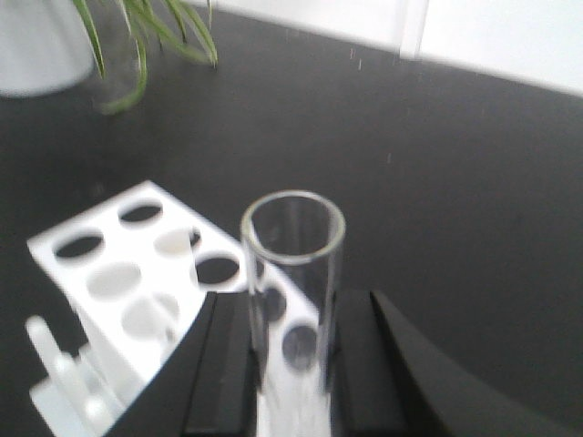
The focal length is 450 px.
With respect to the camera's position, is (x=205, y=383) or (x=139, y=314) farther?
(x=139, y=314)

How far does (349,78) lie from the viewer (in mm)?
629

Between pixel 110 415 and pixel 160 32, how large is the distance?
0.529 metres

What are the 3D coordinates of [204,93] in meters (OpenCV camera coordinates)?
(-0.113, -0.143, 0.585)

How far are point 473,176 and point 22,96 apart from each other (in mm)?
530

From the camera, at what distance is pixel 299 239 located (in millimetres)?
106

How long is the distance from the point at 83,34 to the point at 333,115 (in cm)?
32.7

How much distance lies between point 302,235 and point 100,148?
1.386ft

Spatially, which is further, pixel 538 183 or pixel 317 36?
pixel 317 36

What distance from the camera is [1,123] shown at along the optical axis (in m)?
0.507

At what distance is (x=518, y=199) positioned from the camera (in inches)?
16.29

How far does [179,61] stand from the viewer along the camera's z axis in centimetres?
66.9

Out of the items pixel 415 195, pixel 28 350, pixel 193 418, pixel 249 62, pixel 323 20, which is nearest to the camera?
pixel 193 418

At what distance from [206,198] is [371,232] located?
0.150m

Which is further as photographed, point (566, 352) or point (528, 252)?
point (528, 252)

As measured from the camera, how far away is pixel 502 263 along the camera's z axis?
0.348 m

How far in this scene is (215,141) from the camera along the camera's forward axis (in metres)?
0.487

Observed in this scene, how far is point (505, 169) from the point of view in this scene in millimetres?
453

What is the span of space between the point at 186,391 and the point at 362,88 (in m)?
0.566

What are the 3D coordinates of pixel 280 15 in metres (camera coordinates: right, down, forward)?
(-0.021, -0.330, 0.797)

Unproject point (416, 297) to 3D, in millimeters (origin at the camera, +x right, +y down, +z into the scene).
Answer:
(88, 67, 321)

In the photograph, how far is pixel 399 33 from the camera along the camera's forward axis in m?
0.678

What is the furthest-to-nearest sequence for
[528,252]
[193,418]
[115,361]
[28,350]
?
[528,252]
[28,350]
[115,361]
[193,418]
